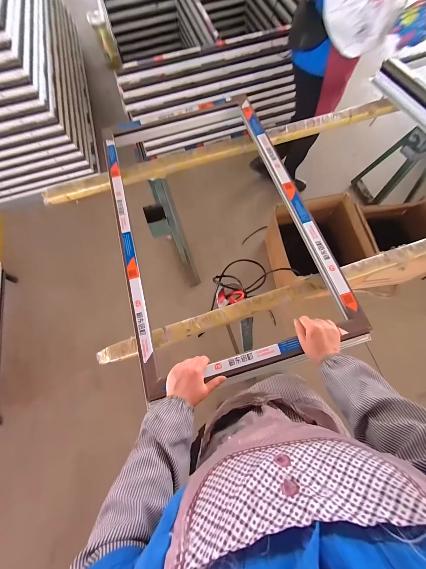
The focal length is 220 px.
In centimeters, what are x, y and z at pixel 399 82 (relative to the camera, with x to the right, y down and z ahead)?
(76.9, -82.9, 91.8)

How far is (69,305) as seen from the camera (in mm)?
2017

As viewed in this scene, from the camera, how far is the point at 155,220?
1.168 meters

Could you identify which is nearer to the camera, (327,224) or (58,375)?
(327,224)

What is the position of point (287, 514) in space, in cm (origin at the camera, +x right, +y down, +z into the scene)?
(6.4, 19.7, 19.1)

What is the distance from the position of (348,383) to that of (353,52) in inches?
47.11

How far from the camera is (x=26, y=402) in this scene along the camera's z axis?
1.575 meters

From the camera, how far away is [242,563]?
0.176 meters

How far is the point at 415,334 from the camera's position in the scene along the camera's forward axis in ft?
5.421

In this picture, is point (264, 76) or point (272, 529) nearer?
point (272, 529)

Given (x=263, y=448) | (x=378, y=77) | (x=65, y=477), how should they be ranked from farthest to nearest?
(x=65, y=477) > (x=378, y=77) > (x=263, y=448)

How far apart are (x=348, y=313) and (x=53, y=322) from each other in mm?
2148

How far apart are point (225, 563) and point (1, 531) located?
77.84 inches

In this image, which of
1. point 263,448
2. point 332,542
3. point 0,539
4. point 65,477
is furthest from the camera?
point 65,477

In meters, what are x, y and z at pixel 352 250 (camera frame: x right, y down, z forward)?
(0.852, -0.205, 1.363)

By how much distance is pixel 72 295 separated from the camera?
6.733 ft

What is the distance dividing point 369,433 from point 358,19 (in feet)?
4.166

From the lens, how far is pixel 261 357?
21.13 inches

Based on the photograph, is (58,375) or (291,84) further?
(58,375)

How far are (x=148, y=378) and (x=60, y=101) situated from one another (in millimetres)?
2159

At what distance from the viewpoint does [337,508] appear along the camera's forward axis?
188 mm

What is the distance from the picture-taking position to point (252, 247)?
178.5cm

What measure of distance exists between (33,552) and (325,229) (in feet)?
8.651
